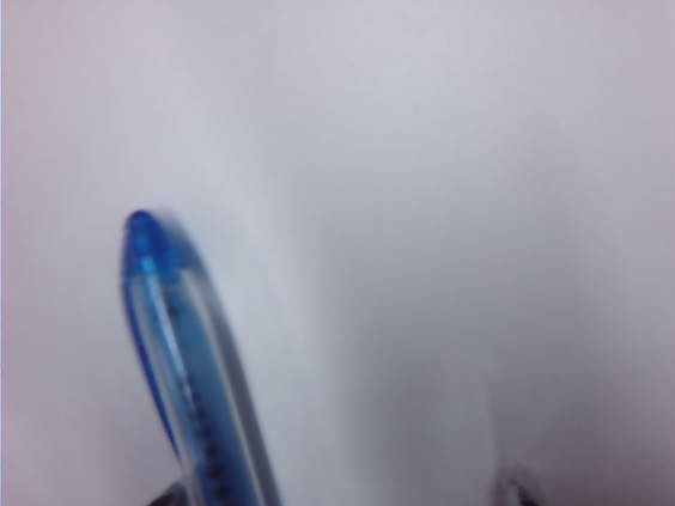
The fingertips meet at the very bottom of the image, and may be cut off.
**Question:** Which side would I find the pen on relative to my fingers, left or right? Answer in a sentence.
**Answer:** The answer is left.

**Question:** Homework: in the wrist camera image, how far above or below the gripper axis is the pen? Answer in a sentence.
**Answer:** Move 0.017 meters up.

**Question:** How much approach distance remains between the fingertips and the pen? Tell me briefly.
**Answer:** 0.007 meters forward.

